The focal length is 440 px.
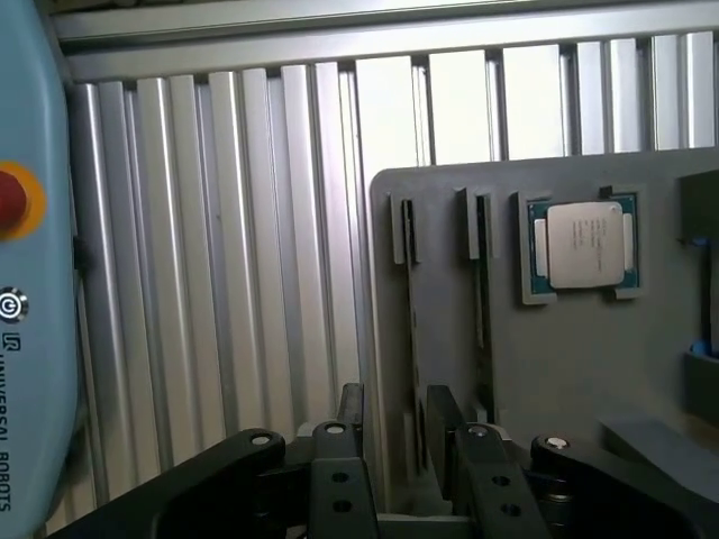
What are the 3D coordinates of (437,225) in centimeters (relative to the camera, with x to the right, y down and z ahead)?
(4.2, -2.7, 23.7)

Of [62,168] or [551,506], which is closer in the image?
[551,506]

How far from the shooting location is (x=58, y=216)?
212mm

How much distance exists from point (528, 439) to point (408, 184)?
154 millimetres

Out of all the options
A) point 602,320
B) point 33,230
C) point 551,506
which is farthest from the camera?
point 602,320

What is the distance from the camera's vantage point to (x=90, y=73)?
24.8 centimetres

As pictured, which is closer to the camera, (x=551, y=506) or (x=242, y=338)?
(x=551, y=506)

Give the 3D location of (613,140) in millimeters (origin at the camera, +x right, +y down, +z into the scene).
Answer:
(139, -73, 239)

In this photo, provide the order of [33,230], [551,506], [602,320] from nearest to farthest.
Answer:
[551,506]
[33,230]
[602,320]

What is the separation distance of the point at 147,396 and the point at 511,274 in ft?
0.711

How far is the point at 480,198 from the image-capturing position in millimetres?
213

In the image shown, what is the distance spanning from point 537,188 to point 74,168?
0.847 feet

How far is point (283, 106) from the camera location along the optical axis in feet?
0.813

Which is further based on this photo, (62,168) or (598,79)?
(598,79)

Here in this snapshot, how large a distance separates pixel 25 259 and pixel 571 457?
0.241 m

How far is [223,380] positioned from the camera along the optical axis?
253 mm

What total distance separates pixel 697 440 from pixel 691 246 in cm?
10.6

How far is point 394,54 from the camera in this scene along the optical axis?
0.242 m

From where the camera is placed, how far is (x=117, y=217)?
0.826 feet

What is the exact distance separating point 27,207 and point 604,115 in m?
0.299

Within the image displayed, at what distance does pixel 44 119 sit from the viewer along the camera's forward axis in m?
0.207

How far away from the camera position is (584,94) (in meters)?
0.239

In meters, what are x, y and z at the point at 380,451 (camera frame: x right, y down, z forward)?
(0.012, 0.100, 0.248)
